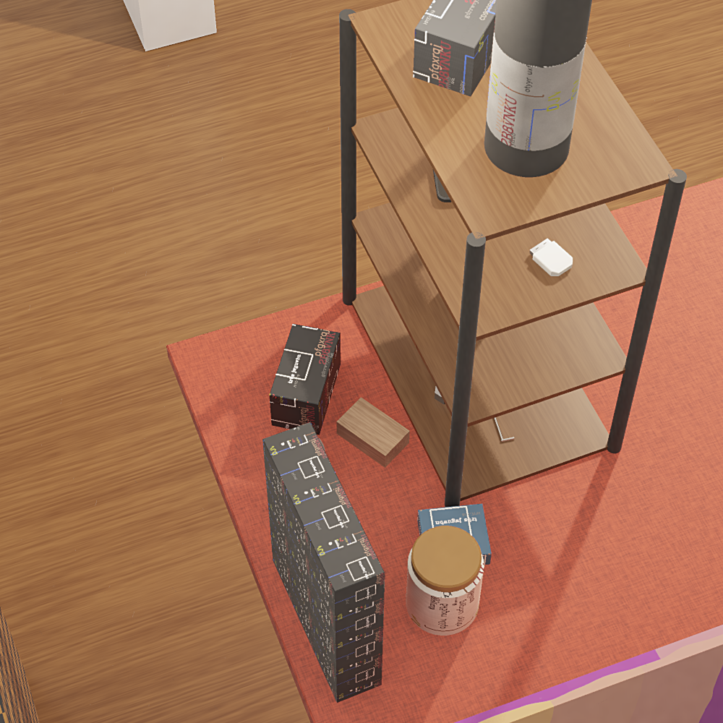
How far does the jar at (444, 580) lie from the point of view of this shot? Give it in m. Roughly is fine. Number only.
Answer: 1.9
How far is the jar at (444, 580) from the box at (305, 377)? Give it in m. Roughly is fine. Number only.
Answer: 0.4
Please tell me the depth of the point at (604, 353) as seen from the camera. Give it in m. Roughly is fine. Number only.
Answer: 2.0
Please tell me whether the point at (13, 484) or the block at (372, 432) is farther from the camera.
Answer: point at (13, 484)
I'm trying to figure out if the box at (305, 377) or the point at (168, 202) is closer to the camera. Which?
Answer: box at (305, 377)
